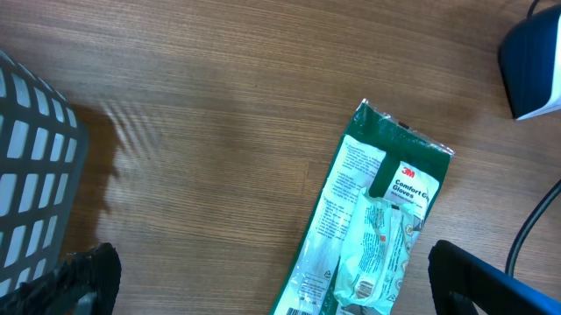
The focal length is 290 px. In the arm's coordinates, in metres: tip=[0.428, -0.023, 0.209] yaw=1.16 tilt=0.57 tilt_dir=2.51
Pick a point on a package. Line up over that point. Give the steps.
Package: at (390, 163)
Where the gripper would land: (250, 208)
Offset right in the image: about 0.157 m
Offset up in the image: about 0.053 m
Image right, in the arm's axes = (cos(yaw), sin(yaw)) = (cos(1.16), sin(1.16)) = (0.399, 0.917)
Image up, in the arm's axes = (-sin(yaw), cos(yaw)) = (-0.917, 0.399)
Move = offset right * image right + offset up * image up = 0.157 * (0.399, 0.917) + 0.053 * (-0.917, 0.399) = (0.014, 0.165) m
Target = tip + move = (0.428, -0.023) + (0.014, 0.165) = (0.442, 0.142) m
Distance to move = sqrt(0.014^2 + 0.165^2) = 0.166 m
Lined up before the move (within 0.02 m)? 0.166 >= 0.02, so no
